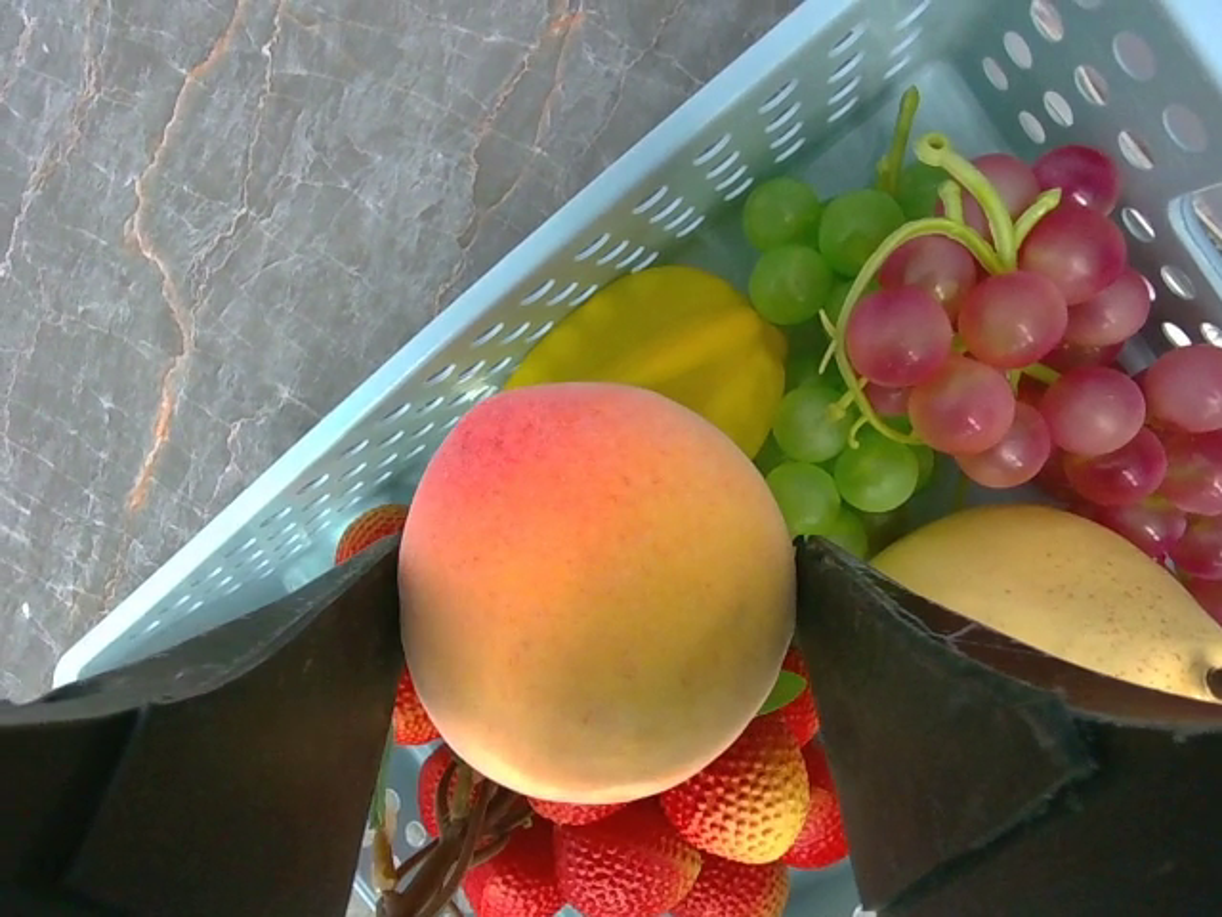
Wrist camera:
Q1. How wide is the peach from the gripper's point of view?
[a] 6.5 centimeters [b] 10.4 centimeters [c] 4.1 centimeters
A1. a

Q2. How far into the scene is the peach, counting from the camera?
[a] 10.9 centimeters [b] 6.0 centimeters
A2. a

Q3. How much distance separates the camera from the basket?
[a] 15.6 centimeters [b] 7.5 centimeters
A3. a

